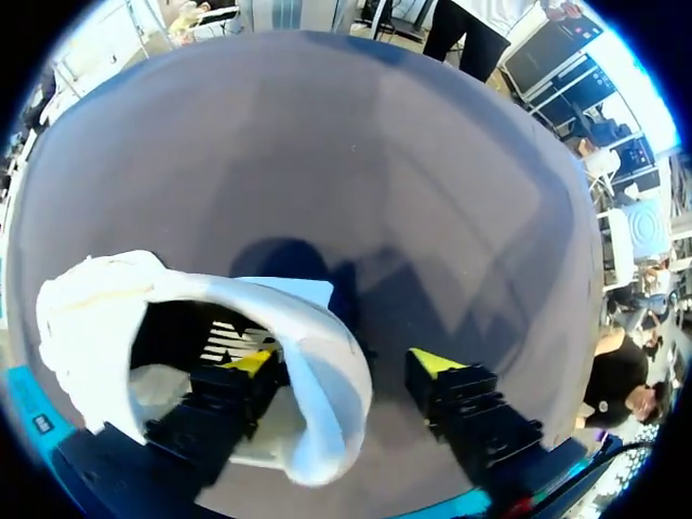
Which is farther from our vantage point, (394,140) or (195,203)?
(394,140)

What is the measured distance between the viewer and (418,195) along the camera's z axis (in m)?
0.184

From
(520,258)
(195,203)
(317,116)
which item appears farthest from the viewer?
(520,258)

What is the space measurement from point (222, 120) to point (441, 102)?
0.806ft

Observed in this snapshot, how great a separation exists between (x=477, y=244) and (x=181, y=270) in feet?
0.851

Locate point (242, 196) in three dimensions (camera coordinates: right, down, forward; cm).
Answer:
(-7.9, -5.3, 16.0)

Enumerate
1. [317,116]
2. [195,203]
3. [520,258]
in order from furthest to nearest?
[520,258], [317,116], [195,203]

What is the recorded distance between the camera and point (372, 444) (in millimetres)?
157

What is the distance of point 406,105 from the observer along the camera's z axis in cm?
19.5

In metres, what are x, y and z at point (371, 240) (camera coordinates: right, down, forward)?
(0.021, -0.018, 0.173)

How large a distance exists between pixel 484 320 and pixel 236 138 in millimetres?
283

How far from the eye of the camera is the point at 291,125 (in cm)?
17.1

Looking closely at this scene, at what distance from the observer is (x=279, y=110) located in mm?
171

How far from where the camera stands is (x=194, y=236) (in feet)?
0.493

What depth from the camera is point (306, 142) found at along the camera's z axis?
172 millimetres

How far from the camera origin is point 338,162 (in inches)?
6.89

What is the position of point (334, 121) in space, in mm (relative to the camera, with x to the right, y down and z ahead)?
(-9, -130, 179)

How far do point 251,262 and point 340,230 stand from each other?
7.0cm

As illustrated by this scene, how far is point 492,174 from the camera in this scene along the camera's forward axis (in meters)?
0.207

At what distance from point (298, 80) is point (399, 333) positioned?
0.861 ft

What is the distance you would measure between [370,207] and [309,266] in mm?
66

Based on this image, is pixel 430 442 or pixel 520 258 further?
pixel 520 258

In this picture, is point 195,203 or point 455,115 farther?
point 455,115
